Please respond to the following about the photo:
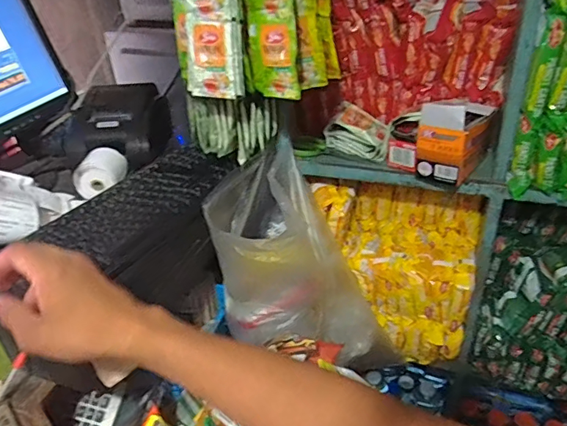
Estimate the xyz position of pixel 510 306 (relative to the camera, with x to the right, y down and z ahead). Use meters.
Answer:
(0.388, 0.159, 0.799)

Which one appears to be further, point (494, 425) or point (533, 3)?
point (494, 425)

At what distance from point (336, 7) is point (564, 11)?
0.312 meters

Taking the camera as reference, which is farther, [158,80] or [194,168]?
[158,80]

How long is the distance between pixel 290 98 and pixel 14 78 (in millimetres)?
433

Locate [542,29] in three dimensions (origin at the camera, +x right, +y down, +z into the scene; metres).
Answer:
(0.302, -0.214, 0.545)

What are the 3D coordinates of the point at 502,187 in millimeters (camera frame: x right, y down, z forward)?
(313, -36, 668)

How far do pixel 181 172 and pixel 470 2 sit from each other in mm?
479

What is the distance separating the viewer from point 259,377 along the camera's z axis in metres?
0.369

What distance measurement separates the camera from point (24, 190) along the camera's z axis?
615 millimetres

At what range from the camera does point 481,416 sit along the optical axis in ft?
3.440

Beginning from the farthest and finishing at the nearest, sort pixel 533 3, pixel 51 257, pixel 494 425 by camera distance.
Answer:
1. pixel 494 425
2. pixel 533 3
3. pixel 51 257

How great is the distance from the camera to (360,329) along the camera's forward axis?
79.6 cm

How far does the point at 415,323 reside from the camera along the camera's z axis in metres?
0.836

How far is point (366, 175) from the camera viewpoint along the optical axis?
0.751 meters

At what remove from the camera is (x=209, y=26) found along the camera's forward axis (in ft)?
1.767

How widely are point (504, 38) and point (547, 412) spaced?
80.8cm

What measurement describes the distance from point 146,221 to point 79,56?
0.560 metres

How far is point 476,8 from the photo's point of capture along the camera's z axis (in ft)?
2.125

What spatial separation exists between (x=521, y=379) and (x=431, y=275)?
0.259 m

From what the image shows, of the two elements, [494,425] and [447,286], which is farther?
[494,425]

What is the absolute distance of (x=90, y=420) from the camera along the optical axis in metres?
0.633

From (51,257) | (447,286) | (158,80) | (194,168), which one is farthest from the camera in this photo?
(158,80)
